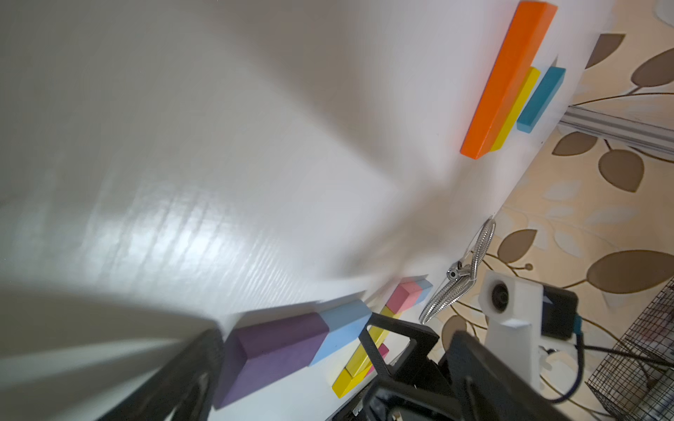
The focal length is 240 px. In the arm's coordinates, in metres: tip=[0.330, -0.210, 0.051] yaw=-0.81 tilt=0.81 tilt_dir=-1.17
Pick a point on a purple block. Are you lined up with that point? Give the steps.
Purple block: pixel (272, 348)
Going straight down, the gripper lands at: (286, 285)
Error right in the picture ~ -0.019 m
Error up in the picture ~ -0.012 m
Picture right, in the arm's axes = (cos(yaw), sin(yaw)) = (cos(-0.81), sin(-0.81)) = (0.689, -0.724)
Picture up, in the arm's axes = (-sin(yaw), cos(yaw)) = (0.724, 0.689)
Move = error right * picture right + error up * picture up = -0.019 * (0.689, -0.724) + (-0.012) * (0.724, 0.689) = (-0.022, 0.005) m
Goal = tip + move = (0.330, -0.210) + (-0.022, 0.005) = (0.308, -0.205) m
Length of the move = sqrt((-0.022)**2 + 0.005**2) = 0.023 m
Lined up (within 0.02 m)? 0.023 >= 0.02, so no
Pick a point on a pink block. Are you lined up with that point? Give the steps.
Pink block: pixel (408, 291)
Going straight down, the gripper lands at: (286, 285)
Error right in the picture ~ 0.127 m
Error up in the picture ~ -0.136 m
Picture right, in the arm's axes = (cos(yaw), sin(yaw)) = (cos(-0.81), sin(-0.81)) = (0.689, -0.724)
Picture up, in the arm's axes = (-sin(yaw), cos(yaw)) = (0.724, 0.689)
Move = error right * picture right + error up * picture up = 0.127 * (0.689, -0.724) + (-0.136) * (0.724, 0.689) = (-0.011, -0.186) m
Goal = tip + move = (0.330, -0.210) + (-0.011, -0.186) = (0.319, -0.396) m
Length of the move = sqrt((-0.011)**2 + (-0.186)**2) = 0.186 m
Lined up (within 0.02 m)? 0.186 >= 0.02, so no
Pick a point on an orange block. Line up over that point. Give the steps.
Orange block: pixel (534, 13)
Going straight down, the gripper lands at: (286, 285)
Error right in the picture ~ 0.174 m
Error up in the picture ~ 0.090 m
Picture right, in the arm's axes = (cos(yaw), sin(yaw)) = (cos(-0.81), sin(-0.81)) = (0.689, -0.724)
Picture up, in the arm's axes = (-sin(yaw), cos(yaw)) = (0.724, 0.689)
Move = error right * picture right + error up * picture up = 0.174 * (0.689, -0.724) + 0.090 * (0.724, 0.689) = (0.185, -0.064) m
Goal = tip + move = (0.330, -0.210) + (0.185, -0.064) = (0.515, -0.274) m
Length of the move = sqrt(0.185**2 + (-0.064)**2) = 0.196 m
Lined up to begin with (within 0.02 m)? 0.196 >= 0.02, so no
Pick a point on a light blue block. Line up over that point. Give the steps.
Light blue block: pixel (551, 82)
Going straight down, the gripper lands at: (286, 285)
Error right in the picture ~ 0.332 m
Error up in the picture ~ 0.028 m
Picture right, in the arm's axes = (cos(yaw), sin(yaw)) = (cos(-0.81), sin(-0.81)) = (0.689, -0.724)
Picture up, in the arm's axes = (-sin(yaw), cos(yaw)) = (0.724, 0.689)
Move = error right * picture right + error up * picture up = 0.332 * (0.689, -0.724) + 0.028 * (0.724, 0.689) = (0.249, -0.221) m
Goal = tip + move = (0.330, -0.210) + (0.249, -0.221) = (0.579, -0.431) m
Length of the move = sqrt(0.249**2 + (-0.221)**2) = 0.333 m
Lined up to begin with (within 0.02 m)? 0.333 >= 0.02, so no
